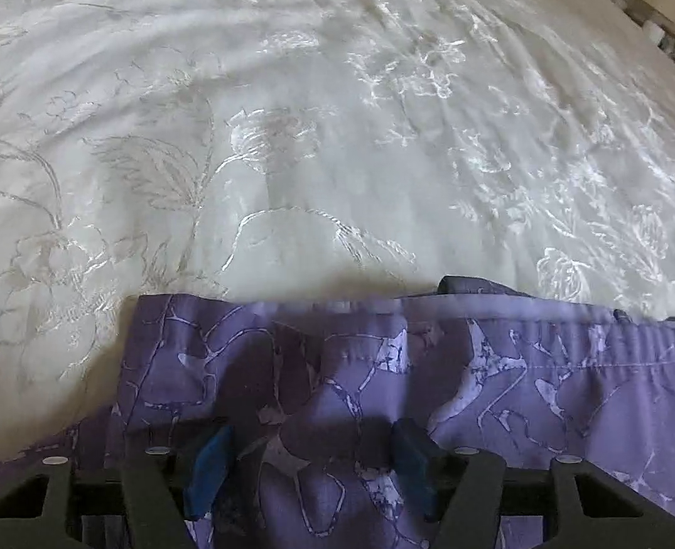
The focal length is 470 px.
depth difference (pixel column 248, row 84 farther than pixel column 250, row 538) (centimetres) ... 15
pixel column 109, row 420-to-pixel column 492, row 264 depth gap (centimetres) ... 11
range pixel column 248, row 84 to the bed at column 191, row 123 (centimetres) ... 6
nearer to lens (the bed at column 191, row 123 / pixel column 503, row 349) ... pixel column 503, row 349
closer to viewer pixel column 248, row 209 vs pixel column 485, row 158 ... pixel column 248, row 209
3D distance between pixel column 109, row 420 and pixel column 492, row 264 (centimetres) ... 19
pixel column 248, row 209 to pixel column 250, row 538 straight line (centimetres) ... 14
